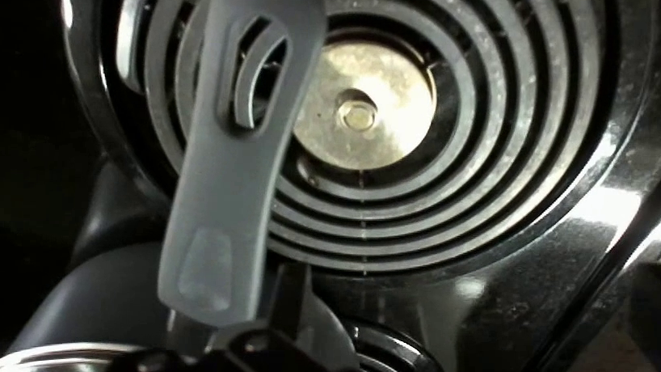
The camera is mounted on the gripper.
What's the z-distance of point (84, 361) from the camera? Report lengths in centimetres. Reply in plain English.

The distance from the camera to point (84, 361) is 23.2 centimeters.

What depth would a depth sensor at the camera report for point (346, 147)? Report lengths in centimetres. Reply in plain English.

The distance between the lens and point (346, 147) is 25.6 centimeters.

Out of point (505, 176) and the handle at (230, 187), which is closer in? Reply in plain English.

Checking point (505, 176) against the handle at (230, 187), the one with less depth is the handle at (230, 187).

